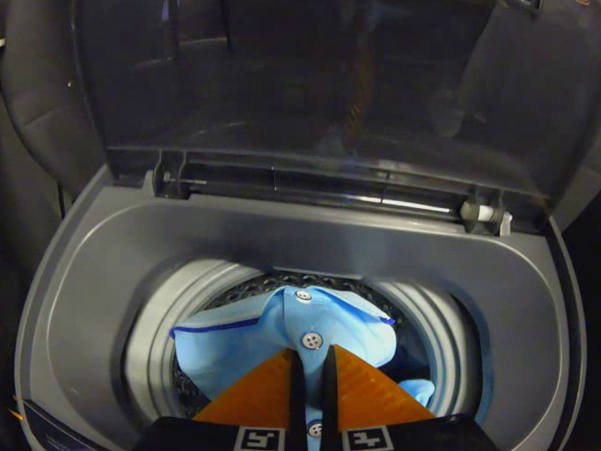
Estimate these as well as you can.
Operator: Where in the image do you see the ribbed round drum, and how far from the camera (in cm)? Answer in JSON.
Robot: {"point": [156, 334], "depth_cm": 21}
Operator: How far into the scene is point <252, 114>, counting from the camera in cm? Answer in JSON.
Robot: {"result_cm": 18}
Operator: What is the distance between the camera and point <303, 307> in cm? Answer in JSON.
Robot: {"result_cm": 16}
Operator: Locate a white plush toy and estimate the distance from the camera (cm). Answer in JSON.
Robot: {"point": null, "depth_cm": null}
